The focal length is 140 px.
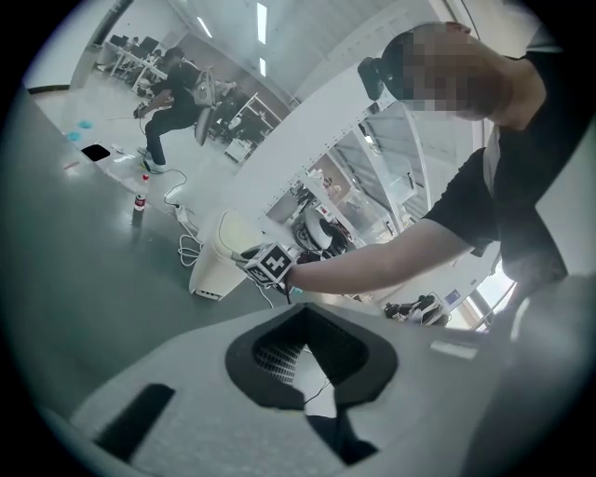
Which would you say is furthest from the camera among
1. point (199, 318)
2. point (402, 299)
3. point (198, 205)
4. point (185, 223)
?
point (402, 299)

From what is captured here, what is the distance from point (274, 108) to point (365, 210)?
4.743 meters

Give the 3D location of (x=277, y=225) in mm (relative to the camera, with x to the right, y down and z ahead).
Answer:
(-182, -82, 1067)

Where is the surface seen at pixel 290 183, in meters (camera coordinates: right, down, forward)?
(-0.067, -0.309, 0.778)

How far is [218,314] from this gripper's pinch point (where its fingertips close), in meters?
0.722

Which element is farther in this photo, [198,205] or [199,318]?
[198,205]

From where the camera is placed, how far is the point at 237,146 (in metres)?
3.049

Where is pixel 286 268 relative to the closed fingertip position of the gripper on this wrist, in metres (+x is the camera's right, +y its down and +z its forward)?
(-0.041, 0.016, 0.186)

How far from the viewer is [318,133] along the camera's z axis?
577 mm

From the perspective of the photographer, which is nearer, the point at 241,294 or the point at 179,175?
the point at 241,294

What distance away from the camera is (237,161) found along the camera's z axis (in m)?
3.129

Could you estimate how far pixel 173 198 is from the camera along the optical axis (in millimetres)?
1154

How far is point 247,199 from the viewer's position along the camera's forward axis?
2.238ft

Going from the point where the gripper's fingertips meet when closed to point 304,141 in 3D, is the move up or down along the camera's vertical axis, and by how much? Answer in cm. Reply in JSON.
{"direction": "up", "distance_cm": 50.4}

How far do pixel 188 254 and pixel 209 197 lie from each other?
1254 millimetres

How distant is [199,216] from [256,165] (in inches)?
43.28

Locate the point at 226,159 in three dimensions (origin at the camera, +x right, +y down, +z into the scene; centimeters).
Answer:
(-169.2, -173.7, 272.5)

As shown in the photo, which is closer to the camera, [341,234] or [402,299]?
[341,234]

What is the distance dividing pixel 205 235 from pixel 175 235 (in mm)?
179

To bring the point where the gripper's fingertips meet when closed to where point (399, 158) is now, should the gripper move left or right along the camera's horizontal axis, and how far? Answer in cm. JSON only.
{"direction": "right", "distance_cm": 83.3}

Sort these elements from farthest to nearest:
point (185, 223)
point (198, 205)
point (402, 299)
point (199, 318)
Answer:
1. point (402, 299)
2. point (198, 205)
3. point (185, 223)
4. point (199, 318)

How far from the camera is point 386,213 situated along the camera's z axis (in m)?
1.108

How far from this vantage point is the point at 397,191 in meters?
1.093

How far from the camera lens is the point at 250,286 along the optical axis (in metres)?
0.838

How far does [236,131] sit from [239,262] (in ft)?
15.161

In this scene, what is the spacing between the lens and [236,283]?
57.0 cm

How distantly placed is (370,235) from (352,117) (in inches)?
36.98
